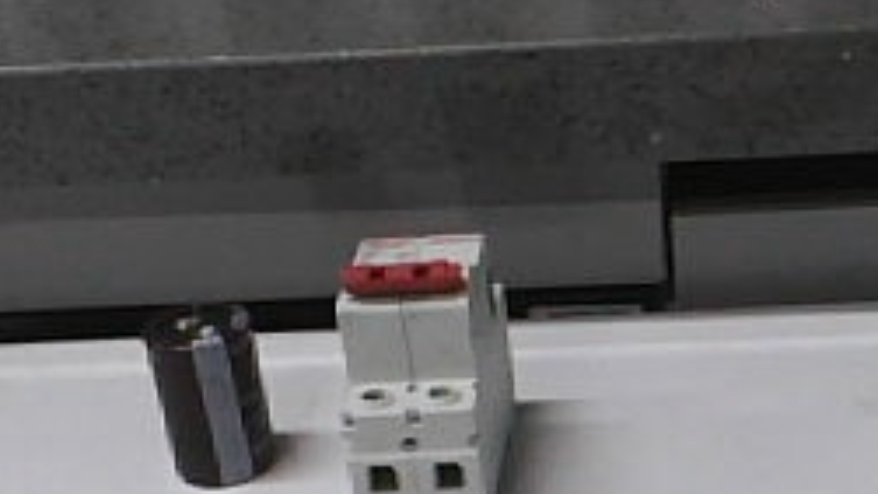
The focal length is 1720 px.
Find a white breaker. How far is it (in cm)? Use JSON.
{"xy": [421, 306], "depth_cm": 44.6}
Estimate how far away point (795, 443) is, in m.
0.500
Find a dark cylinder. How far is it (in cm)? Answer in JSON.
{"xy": [197, 345], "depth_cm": 48.2}
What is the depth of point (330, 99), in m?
0.536
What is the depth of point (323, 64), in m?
0.531
